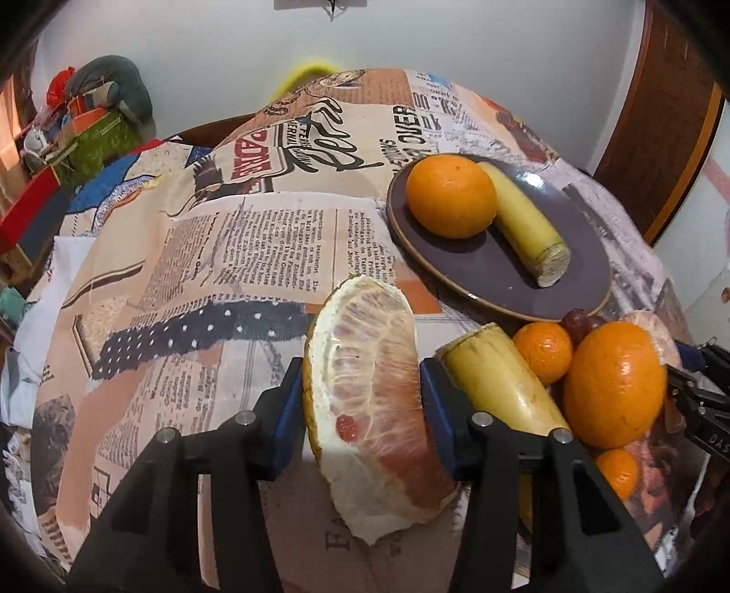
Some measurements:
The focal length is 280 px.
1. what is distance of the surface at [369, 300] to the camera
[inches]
4.8 inches
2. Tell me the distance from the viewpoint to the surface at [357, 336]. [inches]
4.2 inches
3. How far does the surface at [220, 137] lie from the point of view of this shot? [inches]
26.1 inches
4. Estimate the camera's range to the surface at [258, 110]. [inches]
43.7 inches
